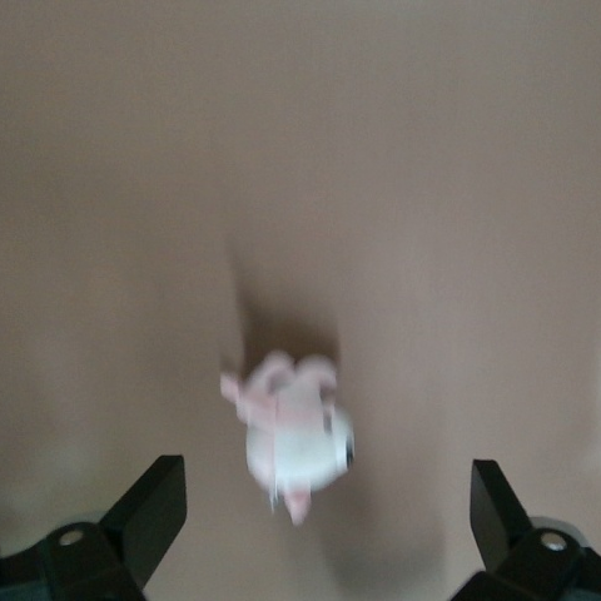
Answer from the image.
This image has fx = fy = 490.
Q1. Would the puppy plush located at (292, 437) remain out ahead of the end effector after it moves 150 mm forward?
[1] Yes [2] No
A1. [1] Yes

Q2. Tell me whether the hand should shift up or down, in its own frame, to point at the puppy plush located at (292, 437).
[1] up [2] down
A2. [2] down

